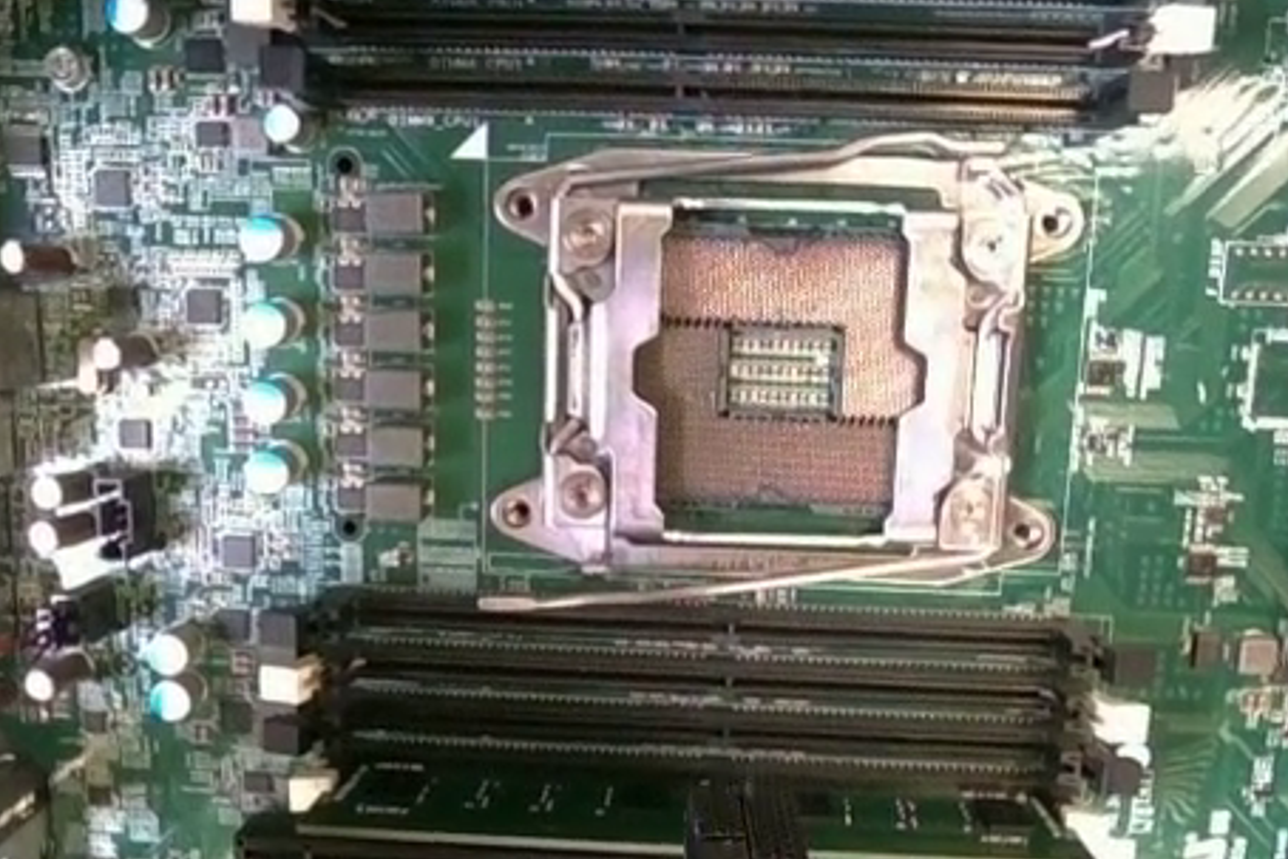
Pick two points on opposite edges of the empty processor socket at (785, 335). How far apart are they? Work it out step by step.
Physical span ≈ 7.3 cm
Endpoints: (779, 567), (790, 153)
Span in the image = √((790 - 779)² + (567 - 153)²) = 414 px
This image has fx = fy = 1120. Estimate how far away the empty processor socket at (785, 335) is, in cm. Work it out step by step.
Distance = focal length · physical span / span in the image = 1120 · 7.3 / 414 = 19.7 cm
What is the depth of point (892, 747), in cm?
21.0
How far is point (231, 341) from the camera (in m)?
0.205
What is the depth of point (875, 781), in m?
0.212
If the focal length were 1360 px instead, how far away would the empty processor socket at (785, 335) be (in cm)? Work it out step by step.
Distance = focal length · physical span / span in the image = 1360 · 7.3 / 414 = 24.0 cm
